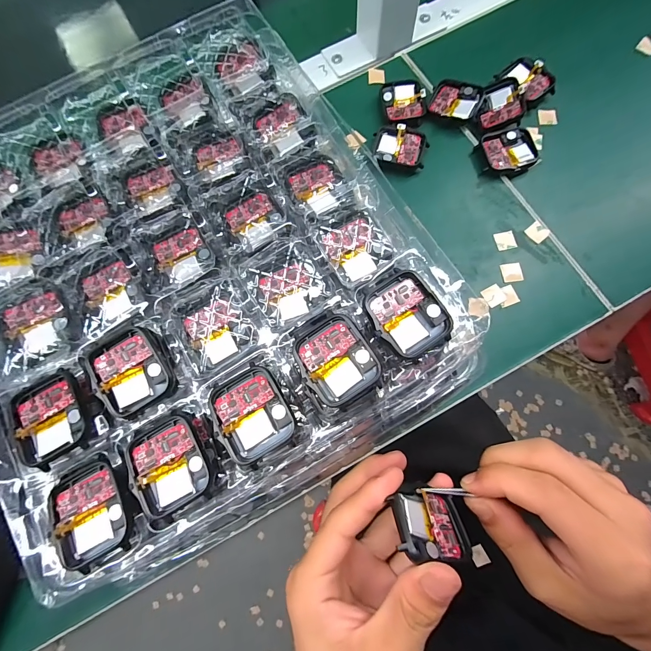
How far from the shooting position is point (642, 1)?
314mm

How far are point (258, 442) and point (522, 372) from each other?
1.03 meters

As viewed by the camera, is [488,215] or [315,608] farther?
[488,215]

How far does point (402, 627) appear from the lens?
0.483 feet

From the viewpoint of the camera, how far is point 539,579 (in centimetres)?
17.8

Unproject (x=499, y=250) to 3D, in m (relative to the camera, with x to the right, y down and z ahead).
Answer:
(0.141, -0.061, 0.261)

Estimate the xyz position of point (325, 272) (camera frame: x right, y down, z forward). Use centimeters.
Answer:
(0.0, -3.2, 19.5)

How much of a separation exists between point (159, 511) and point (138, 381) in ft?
0.23

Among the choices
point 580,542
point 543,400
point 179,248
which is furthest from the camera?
point 543,400

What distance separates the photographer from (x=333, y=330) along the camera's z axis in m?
0.18

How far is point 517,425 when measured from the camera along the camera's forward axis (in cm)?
92.9

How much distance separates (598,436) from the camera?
93.5cm

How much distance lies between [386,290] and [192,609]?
108.6 cm

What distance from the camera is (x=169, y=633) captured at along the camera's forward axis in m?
0.83

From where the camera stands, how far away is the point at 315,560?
0.566 ft

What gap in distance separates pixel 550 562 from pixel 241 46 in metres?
0.38

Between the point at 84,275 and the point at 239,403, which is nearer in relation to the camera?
the point at 239,403

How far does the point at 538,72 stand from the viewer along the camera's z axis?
28.9 cm

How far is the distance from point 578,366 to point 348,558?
1.08 meters

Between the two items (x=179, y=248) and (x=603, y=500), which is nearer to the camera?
(x=603, y=500)

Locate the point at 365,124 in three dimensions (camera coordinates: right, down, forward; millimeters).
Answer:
(37, -186, 297)

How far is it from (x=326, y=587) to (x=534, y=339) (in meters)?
0.22

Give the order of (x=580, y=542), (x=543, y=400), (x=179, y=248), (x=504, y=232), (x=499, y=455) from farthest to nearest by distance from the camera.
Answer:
(x=543, y=400) > (x=504, y=232) > (x=179, y=248) > (x=499, y=455) > (x=580, y=542)
